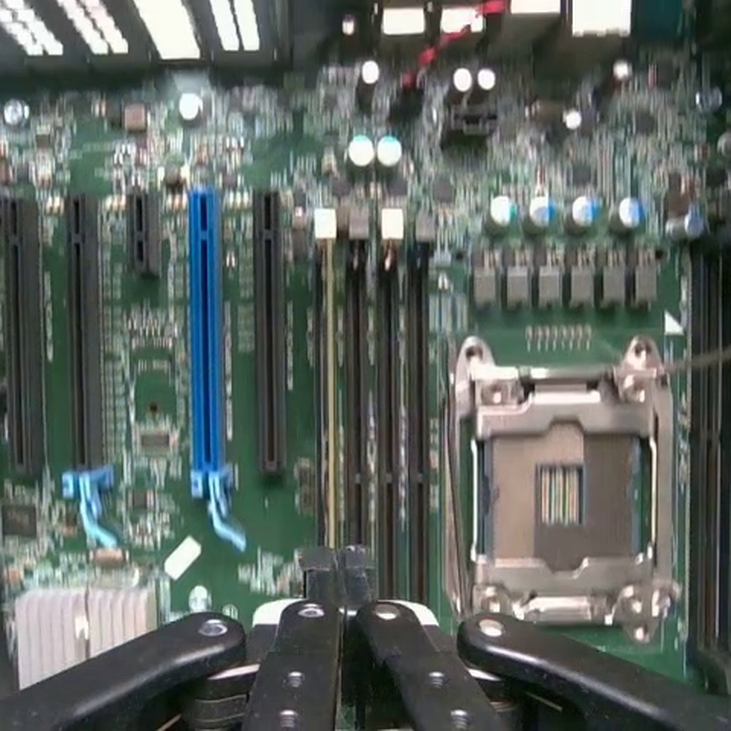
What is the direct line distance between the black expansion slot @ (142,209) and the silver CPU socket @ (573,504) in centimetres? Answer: 17.0 centimeters
